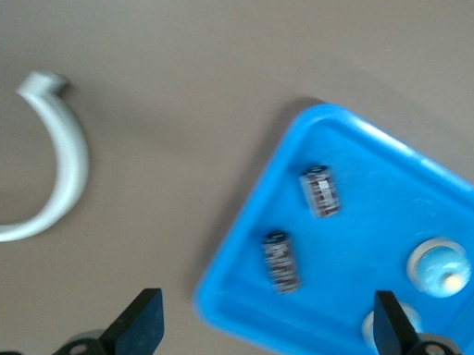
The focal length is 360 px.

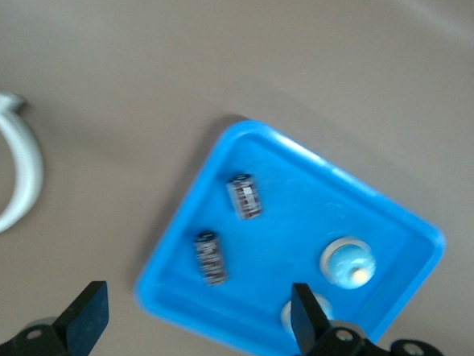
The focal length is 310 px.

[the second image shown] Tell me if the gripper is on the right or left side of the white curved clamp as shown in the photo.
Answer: right
